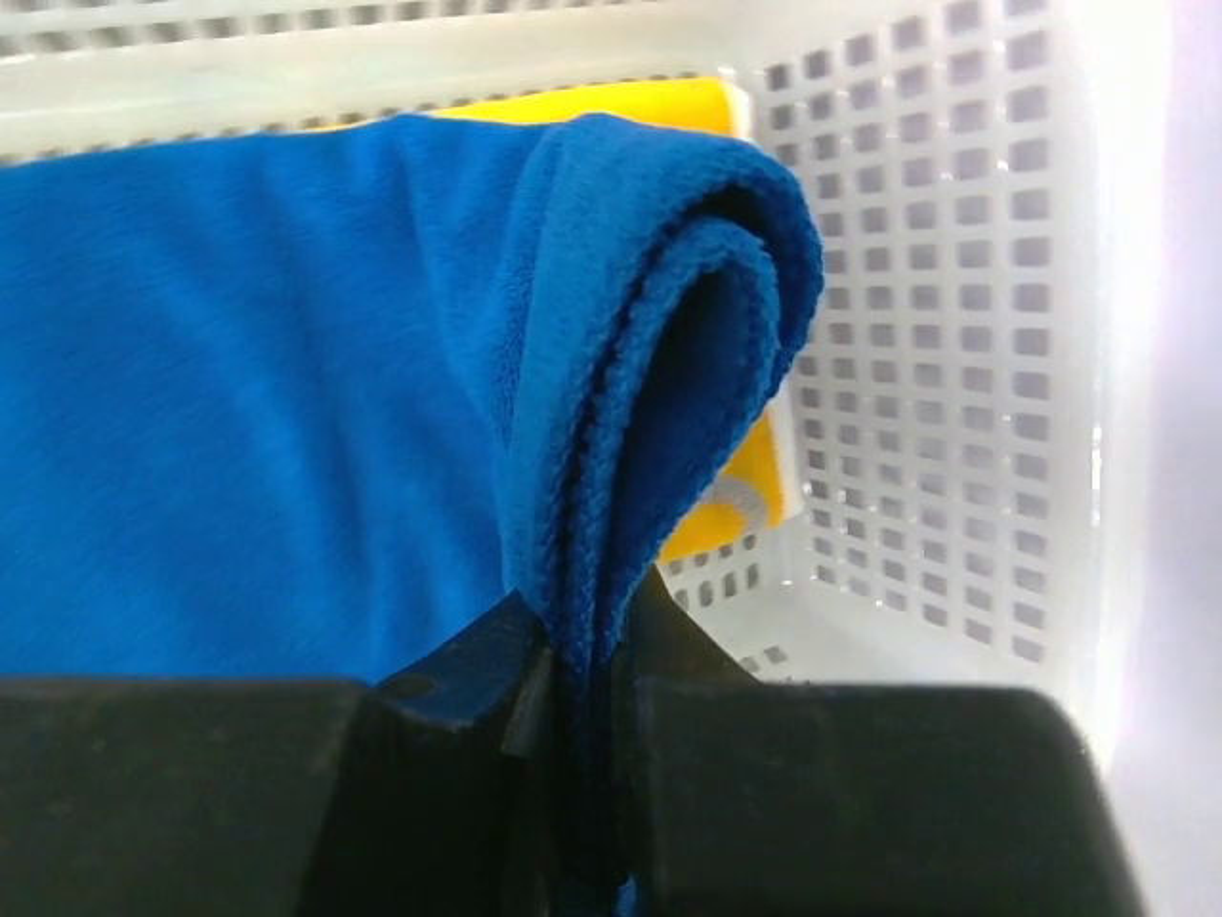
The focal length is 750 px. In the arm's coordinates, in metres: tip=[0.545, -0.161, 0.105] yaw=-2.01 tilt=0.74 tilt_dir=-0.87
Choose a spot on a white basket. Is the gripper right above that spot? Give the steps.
White basket: pixel (969, 377)
Where the gripper would land: (547, 495)
Error right in the image ≈ 0.102 m
Error up in the image ≈ 0.028 m
Image right, in the arm's axes = (cos(yaw), sin(yaw)) = (cos(-2.01), sin(-2.01)) = (-0.425, -0.905)
Image up, in the arm's axes = (-sin(yaw), cos(yaw)) = (0.905, -0.425)
Move = error right × image right + error up × image up = 0.102 × (-0.425, -0.905) + 0.028 × (0.905, -0.425) = (-0.018, -0.104) m
Goal = tip + move = (0.545, -0.161) + (-0.018, -0.104) = (0.527, -0.265) m
Length of the move = √((-0.018)² + (-0.104)²) = 0.106 m
Lined up (within 0.02 m)? 0.106 ≥ 0.02, so no
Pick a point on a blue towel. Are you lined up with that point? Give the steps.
Blue towel: pixel (346, 386)
Where the gripper would land: (547, 495)
Error right in the image ≈ -0.045 m
Error up in the image ≈ 0.028 m
Image right, in the arm's axes = (cos(yaw), sin(yaw)) = (cos(-2.01), sin(-2.01)) = (-0.425, -0.905)
Image up, in the arm's axes = (-sin(yaw), cos(yaw)) = (0.905, -0.425)
Move = error right × image right + error up × image up = -0.045 × (-0.425, -0.905) + 0.028 × (0.905, -0.425) = (0.044, 0.029) m
Goal = tip + move = (0.545, -0.161) + (0.044, 0.029) = (0.589, -0.132) m
Length of the move = √(0.044² + 0.029²) = 0.053 m
Lined up (within 0.02 m)? 0.053 ≥ 0.02, so no
